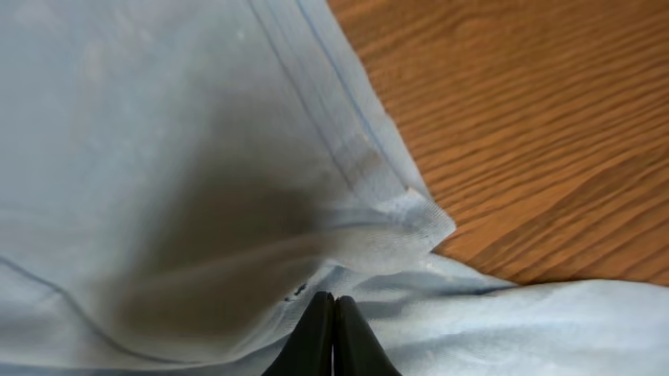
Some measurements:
### how much to move the arm left or right and up or down so it lines up with the fabric seen at [214, 194]
A. 4.5cm to the right; 1.5cm up
B. 4.5cm to the left; 1.5cm up
B.

### What's the z-distance of the fabric seen at [214, 194] from the camera?
A. 6.0cm
B. 12.7cm
B.

